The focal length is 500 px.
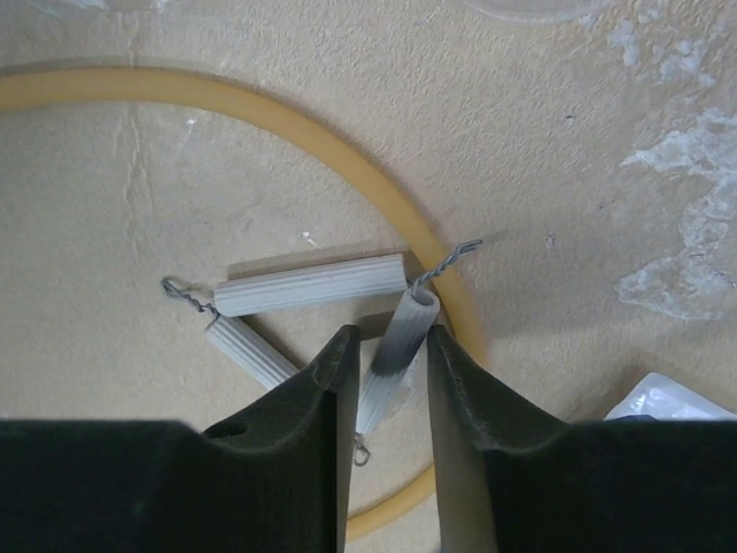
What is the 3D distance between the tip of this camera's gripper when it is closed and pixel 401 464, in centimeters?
5.8

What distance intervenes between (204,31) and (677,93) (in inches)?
4.44

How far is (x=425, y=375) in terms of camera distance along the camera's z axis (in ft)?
0.521

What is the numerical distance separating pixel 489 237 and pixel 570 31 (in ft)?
0.173

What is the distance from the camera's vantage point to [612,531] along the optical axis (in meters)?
0.031

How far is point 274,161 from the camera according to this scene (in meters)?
0.133

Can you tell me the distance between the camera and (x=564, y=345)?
148 mm

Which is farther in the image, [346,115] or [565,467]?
[346,115]

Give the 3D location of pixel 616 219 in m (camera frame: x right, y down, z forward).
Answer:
(0.066, -0.015, 0.129)

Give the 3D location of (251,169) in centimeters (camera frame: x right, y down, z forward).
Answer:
(-3.1, -2.8, 13.5)

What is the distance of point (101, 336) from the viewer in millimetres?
167

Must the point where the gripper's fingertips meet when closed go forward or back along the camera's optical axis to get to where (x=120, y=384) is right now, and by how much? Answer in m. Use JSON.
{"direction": "forward", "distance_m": 0.026}

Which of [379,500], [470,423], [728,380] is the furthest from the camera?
[379,500]

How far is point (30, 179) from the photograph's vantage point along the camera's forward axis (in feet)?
0.472

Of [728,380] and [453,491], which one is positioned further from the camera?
[728,380]

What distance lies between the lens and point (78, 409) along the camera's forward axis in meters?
0.183

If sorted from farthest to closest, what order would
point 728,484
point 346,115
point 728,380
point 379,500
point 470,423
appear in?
1. point 379,500
2. point 728,380
3. point 346,115
4. point 470,423
5. point 728,484

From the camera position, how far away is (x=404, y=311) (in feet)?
0.460

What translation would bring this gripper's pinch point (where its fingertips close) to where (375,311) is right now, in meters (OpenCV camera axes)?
(-0.005, -0.007, 0.001)

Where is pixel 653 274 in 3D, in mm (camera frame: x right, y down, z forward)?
(80, -1, 134)

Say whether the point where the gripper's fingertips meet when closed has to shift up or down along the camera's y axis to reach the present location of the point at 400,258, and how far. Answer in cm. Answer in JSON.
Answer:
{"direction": "up", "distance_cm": 2.3}

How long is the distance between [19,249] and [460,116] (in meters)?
0.135

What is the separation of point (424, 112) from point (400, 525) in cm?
15.5

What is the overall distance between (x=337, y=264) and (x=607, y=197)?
7.5cm

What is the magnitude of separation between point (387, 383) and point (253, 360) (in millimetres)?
43

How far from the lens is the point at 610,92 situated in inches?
4.54

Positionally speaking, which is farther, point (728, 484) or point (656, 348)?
point (656, 348)
